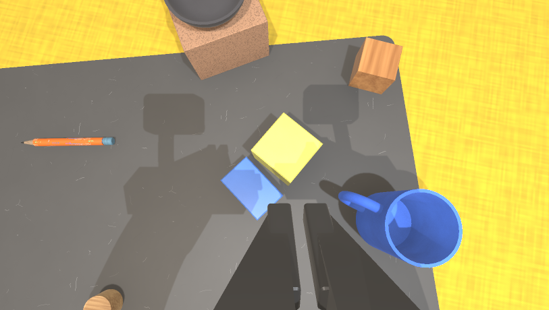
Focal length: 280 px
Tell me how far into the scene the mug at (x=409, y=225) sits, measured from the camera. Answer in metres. Looks like 0.338 metres.
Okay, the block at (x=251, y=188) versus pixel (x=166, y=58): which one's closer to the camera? The block at (x=251, y=188) is closer to the camera.
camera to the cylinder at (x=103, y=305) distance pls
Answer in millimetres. I'd say 305 millimetres.
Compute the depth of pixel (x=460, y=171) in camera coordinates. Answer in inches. Approximately 13.9 inches.
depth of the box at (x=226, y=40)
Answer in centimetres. Approximately 31.2 centimetres.
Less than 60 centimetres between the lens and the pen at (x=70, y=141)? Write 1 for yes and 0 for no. 1
